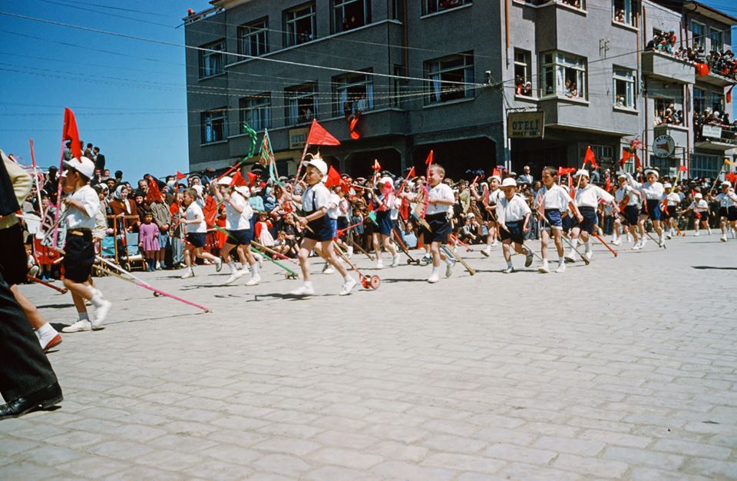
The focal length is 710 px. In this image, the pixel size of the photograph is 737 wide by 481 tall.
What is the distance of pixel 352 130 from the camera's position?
29.0 m

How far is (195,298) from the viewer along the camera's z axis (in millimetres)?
10938

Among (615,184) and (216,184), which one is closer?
(216,184)

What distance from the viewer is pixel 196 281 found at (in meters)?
14.0

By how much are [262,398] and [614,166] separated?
2796 centimetres

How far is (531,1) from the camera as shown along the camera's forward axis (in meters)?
27.0

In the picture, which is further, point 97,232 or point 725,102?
point 725,102

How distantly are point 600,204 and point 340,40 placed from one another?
12.8m

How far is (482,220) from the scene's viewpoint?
2298 cm

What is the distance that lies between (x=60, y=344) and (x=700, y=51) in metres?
38.3

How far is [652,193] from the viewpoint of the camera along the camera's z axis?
1853 cm

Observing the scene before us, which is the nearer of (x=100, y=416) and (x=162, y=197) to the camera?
(x=100, y=416)

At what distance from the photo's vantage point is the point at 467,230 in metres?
22.8

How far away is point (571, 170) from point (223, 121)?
2297 centimetres

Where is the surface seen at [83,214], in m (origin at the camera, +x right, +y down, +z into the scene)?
(-3.09, -0.28, 7.65)

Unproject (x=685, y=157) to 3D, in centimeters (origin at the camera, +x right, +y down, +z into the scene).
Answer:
(1663, -436, 3694)

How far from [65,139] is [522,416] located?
629 cm

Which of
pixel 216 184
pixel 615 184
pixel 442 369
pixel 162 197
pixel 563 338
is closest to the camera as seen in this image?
pixel 442 369

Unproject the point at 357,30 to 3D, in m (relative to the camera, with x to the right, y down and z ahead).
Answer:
(-0.46, -8.61, 28.92)

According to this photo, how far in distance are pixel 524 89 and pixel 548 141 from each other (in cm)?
305

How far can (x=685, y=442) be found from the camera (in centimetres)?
366

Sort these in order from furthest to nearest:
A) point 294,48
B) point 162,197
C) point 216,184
point 294,48 > point 162,197 > point 216,184

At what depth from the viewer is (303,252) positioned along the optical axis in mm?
10156
